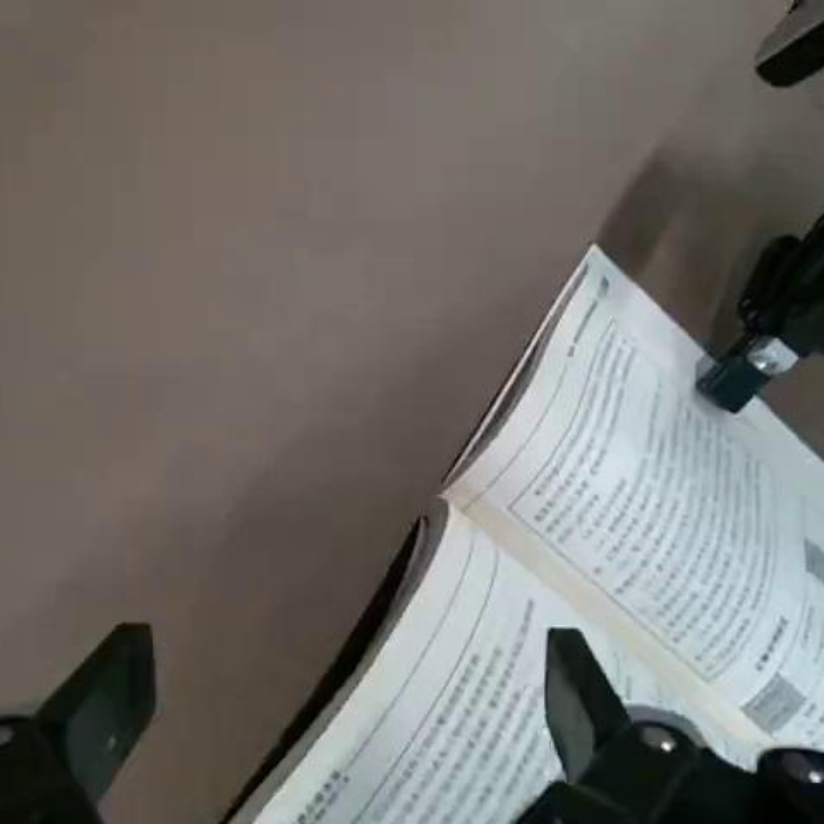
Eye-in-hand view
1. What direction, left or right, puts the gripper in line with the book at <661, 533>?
right
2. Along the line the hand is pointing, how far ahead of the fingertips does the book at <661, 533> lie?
approx. 124 mm
